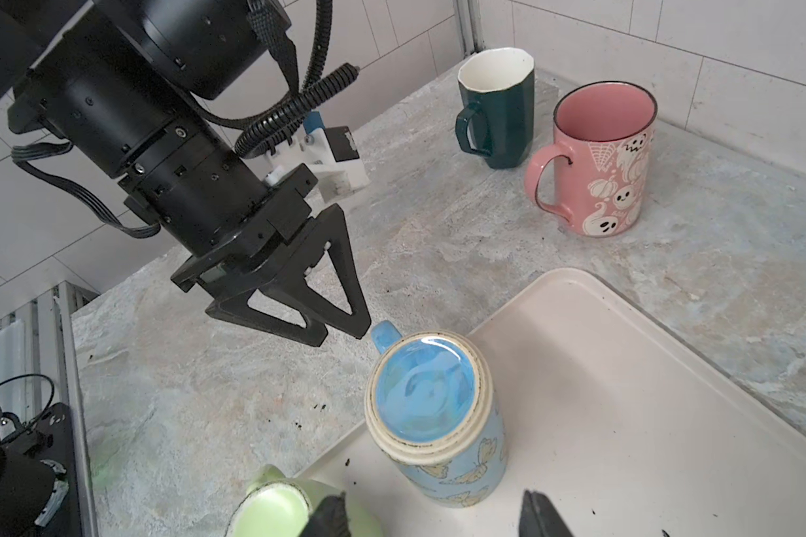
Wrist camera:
> Which is farther from the tips of the gripper's fingers, the pale pink tray at (653, 449) or the pink mug at (605, 114)?
pink mug
> Considering only the image's vertical axis, to reach the light green mug at (273, 512), which way does the pink mug at (605, 114) need to move?
down
> If the light green mug at (273, 512) were picked up and set down at the pink mug at (605, 114), which way would it have moved across the image: left or right?
right
> The light green mug at (273, 512) is fixed. To meet it, should the pink mug at (605, 114) go farther from the camera or closer to the camera? Reply with one of those two words.
closer
